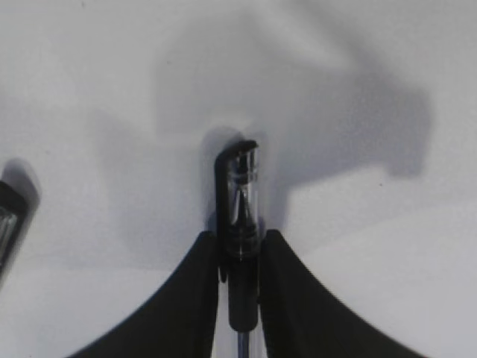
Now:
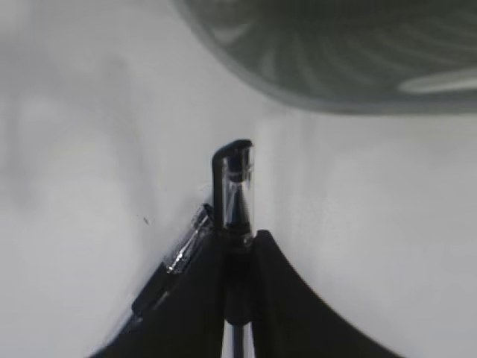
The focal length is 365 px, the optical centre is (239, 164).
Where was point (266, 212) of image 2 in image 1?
[100, 183]
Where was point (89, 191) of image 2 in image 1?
out of view
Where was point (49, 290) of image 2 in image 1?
out of view
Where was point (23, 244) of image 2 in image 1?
out of view
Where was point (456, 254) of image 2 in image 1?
[391, 216]
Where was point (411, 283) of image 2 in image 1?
[332, 260]
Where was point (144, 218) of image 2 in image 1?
out of view
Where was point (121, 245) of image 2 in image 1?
out of view
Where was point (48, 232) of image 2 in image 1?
out of view
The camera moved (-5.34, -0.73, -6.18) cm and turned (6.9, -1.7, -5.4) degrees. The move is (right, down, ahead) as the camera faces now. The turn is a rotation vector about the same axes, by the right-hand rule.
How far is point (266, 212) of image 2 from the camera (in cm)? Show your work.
In image 1: (100, 183)
Lens distortion: small
Corrected for the turn = (100, 183) rotated by (-6.9, 1.7, 5.4) degrees = (108, 214)
Shift in x = 108 - 266 = -158 px
Pixels from centre = 108 - 239 = -131 px
Depth = (focal length * move right - pixels from centre * move ahead) / shift = (365 * (-5.34) - (-131) * (-6.18)) / (-158) = (-1949.1 - 809.58) / (-158) = -2758.68 / (-158) = 17.5 cm
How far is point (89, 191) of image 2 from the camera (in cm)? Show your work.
In image 1: out of view, so can't triangulate
Estimated depth ~ 17.7 cm
